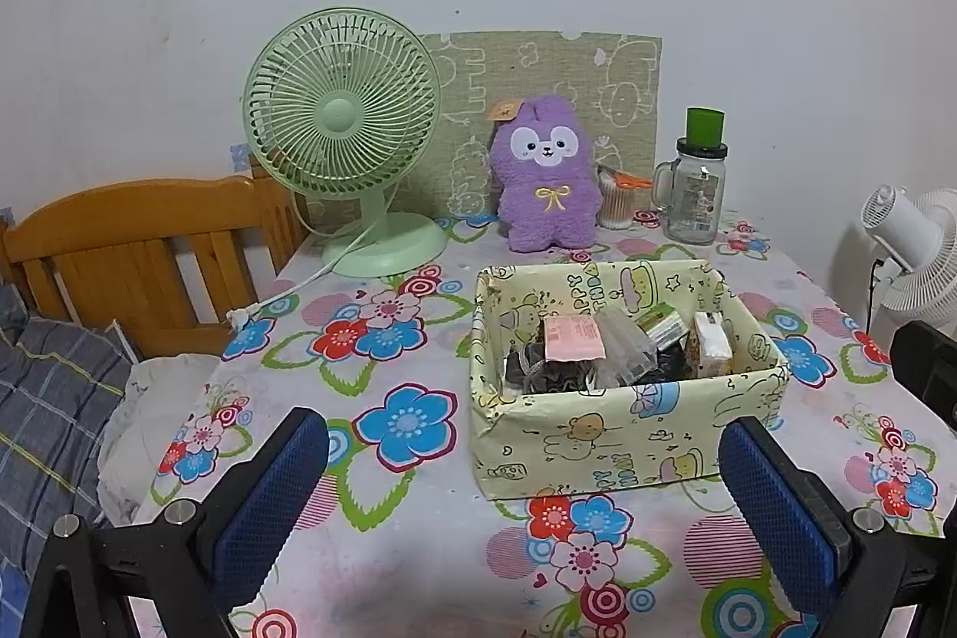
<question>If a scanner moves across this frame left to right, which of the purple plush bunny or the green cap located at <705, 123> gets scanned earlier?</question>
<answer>the purple plush bunny</answer>
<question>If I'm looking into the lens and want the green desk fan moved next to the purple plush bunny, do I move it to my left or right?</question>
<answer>left</answer>
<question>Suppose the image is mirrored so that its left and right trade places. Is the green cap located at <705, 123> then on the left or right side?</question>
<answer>left</answer>
